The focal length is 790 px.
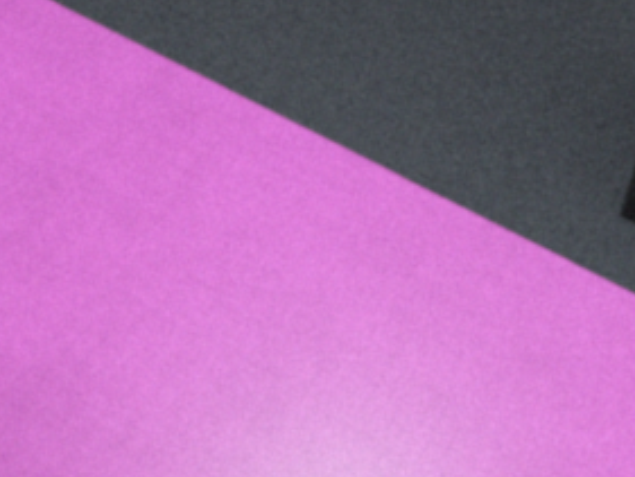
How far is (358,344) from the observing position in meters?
0.234

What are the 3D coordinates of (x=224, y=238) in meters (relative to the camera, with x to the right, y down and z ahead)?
(-0.029, 0.000, 0.250)

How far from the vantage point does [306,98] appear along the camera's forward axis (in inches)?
66.00

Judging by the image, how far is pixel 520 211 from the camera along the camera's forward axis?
1589 millimetres

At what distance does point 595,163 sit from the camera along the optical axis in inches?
68.49

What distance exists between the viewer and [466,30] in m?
1.971

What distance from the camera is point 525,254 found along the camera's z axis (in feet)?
0.895

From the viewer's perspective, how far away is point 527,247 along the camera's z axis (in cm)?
27.5

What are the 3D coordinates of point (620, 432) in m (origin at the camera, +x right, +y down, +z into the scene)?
(0.092, 0.059, 0.232)

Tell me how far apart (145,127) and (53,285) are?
0.072 m

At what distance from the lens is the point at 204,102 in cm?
28.9

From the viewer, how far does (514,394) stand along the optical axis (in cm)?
23.3

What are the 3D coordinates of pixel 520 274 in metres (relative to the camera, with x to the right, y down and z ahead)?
(0.069, 0.012, 0.266)
